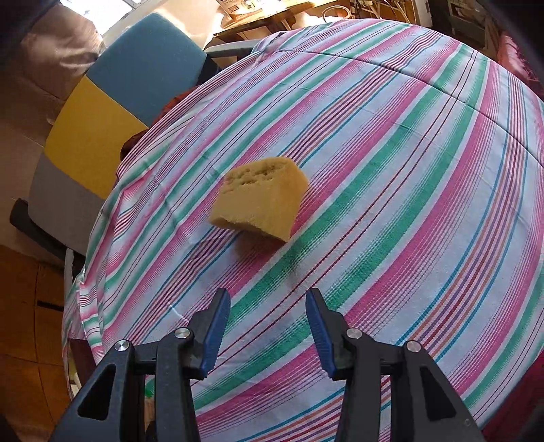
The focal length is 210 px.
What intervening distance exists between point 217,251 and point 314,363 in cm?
12.8

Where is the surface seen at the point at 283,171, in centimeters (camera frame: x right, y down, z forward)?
(1.2, -4.7, 14.4)

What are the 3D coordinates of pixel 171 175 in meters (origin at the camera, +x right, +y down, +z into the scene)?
(-0.139, -0.091, 0.273)

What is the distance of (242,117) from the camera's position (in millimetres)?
244

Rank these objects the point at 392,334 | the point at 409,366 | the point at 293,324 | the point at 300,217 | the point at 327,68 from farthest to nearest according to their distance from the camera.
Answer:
the point at 327,68
the point at 300,217
the point at 293,324
the point at 392,334
the point at 409,366

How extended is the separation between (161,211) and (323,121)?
22.9 cm

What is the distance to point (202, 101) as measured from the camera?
0.33 meters

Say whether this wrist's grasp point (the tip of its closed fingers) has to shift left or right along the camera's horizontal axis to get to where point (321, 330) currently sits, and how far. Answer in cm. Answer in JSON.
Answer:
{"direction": "right", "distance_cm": 2.3}

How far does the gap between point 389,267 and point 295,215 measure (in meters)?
0.08

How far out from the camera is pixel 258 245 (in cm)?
17.2

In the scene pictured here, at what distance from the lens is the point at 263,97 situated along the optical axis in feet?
0.79

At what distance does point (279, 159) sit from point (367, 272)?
10.2 centimetres

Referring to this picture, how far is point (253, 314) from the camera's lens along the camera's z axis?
153 mm

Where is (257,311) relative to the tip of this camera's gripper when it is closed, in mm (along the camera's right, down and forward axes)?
(-9, 20, 24)

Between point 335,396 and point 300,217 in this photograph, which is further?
point 300,217

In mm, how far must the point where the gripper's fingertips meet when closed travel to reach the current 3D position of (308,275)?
33

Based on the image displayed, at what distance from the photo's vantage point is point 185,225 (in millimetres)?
224

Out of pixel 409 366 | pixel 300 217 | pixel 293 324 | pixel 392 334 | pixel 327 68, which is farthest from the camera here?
pixel 327 68

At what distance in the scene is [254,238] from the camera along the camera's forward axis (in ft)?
0.58

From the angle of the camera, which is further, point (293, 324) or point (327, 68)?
point (327, 68)

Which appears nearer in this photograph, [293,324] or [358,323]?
[358,323]

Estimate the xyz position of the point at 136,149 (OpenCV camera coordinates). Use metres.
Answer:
(-0.250, -0.168, 0.318)

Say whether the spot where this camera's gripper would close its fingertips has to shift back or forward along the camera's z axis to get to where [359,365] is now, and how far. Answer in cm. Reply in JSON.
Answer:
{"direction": "back", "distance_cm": 7.2}

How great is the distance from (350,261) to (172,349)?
4.62 inches

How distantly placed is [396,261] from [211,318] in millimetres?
115

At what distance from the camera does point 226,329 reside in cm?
16.0

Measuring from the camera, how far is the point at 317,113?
0.19m
